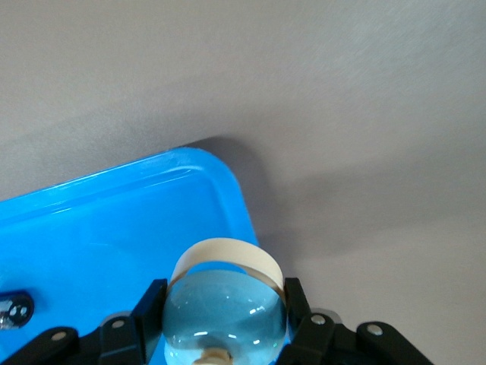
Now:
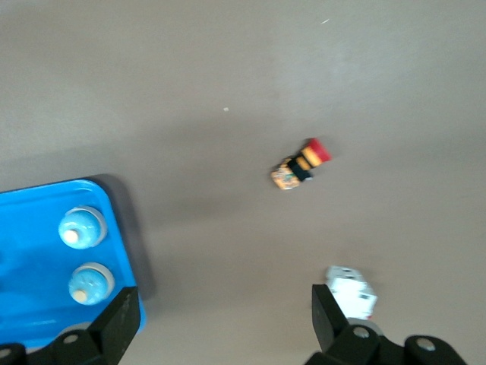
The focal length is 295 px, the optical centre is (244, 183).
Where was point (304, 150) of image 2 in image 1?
out of view
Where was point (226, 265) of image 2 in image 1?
[459, 300]
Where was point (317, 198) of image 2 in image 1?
out of view
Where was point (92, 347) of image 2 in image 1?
on the gripper
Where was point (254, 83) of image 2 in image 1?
out of view
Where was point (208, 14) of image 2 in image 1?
out of view
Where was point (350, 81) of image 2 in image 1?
out of view
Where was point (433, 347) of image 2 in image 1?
on the gripper
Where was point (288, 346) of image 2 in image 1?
out of view
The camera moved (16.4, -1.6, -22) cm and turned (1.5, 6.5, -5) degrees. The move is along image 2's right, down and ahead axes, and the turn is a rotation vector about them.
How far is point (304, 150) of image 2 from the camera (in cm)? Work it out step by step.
In image 1: out of view, so can't triangulate
Estimated depth: about 39.3 cm
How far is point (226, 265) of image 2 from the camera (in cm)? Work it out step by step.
In image 1: (459, 300)
Lens distortion: small
Without the rotation = (459, 300) rotated by (-1.5, -6.5, 5) degrees = (403, 316)
Disparity in x = 403 - 226 = 177 px
Pixels from centre = 403 - 244 = 159 px
Depth = (focal length * move right - pixels from centre * move ahead) / disparity = (295 * 16.4 - 159 * (-22)) / 177 = (4838 - (-3498)) / 177 = 8336 / 177 = 47.1 cm
